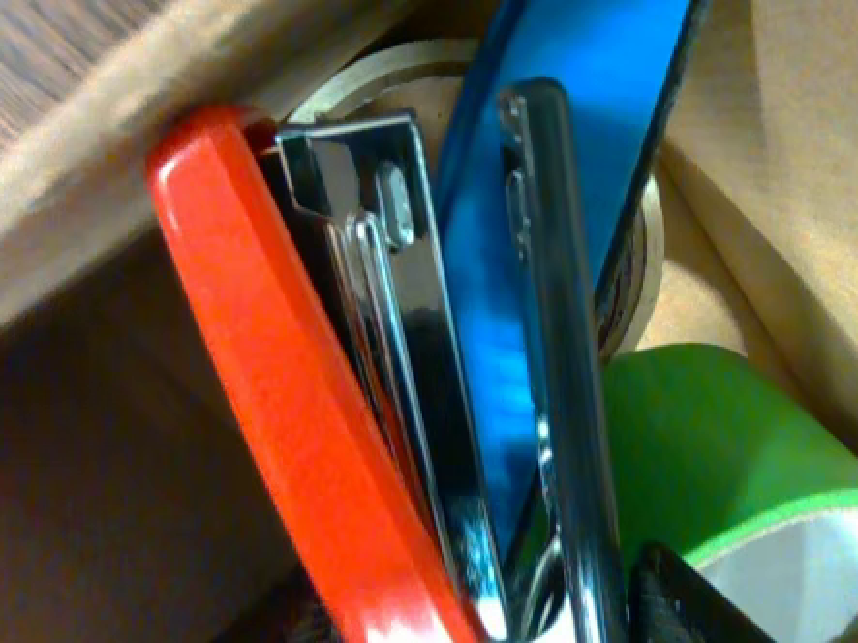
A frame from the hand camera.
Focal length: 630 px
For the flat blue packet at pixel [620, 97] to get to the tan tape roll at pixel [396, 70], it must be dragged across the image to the left.
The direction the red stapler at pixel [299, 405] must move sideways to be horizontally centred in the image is right.
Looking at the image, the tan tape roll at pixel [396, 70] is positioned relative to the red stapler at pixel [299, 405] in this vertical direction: up.
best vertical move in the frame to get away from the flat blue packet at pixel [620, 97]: down
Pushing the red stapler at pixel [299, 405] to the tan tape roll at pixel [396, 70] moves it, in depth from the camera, farther
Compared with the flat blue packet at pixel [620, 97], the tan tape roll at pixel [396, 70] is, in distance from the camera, farther.
